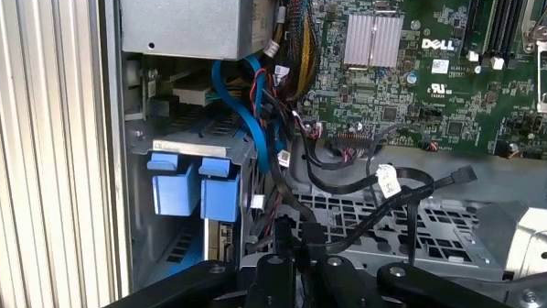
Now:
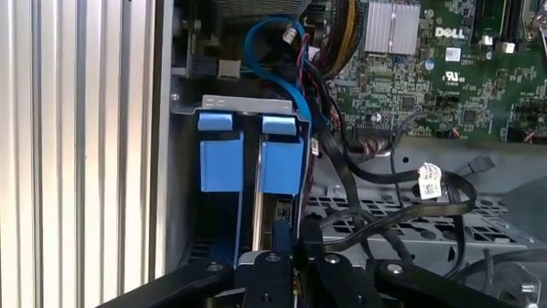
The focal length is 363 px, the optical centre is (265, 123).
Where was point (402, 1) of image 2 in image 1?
[385, 13]
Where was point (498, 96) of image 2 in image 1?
[488, 109]
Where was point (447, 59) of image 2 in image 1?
[434, 71]
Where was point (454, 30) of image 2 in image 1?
[442, 42]
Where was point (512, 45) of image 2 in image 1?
[501, 60]
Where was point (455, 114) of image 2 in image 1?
[440, 125]
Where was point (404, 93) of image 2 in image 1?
[387, 103]
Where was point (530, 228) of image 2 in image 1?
[495, 246]
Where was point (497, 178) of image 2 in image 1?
[483, 188]
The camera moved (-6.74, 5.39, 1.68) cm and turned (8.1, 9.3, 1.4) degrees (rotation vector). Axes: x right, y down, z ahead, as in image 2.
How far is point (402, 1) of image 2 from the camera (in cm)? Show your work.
Match in image 1: (385, 13)
Lens distortion: small
With the camera's turn undone = (385, 13) rotated by (-8.1, -9.3, -1.4) degrees = (318, 68)
Disparity in x = 318 - 402 = -84 px
Pixels from centre = 318 - 265 = 53 px
Depth = (focal length × move right - pixels from centre × move ahead) / disparity = (363 × (-6.74) - 53 × 1.68) / (-84) = (-2446.62 - 89.04) / (-84) = -2535.66 / (-84) = 30.2 cm
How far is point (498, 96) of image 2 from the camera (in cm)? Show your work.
Match in image 1: (488, 109)
Lens distortion: small
With the camera's turn undone = (488, 109) rotated by (-8.1, -9.3, -1.4) degrees = (414, 155)
Disparity in x = 414 - 498 = -84 px
Pixels from centre = 414 - 265 = 149 px
Depth = (focal length × move right - pixels from centre × move ahead) / disparity = (363 × (-6.74) - 149 × 1.68) / (-84) = (-2446.62 - 250.32) / (-84) = -2696.94 / (-84) = 32.1 cm
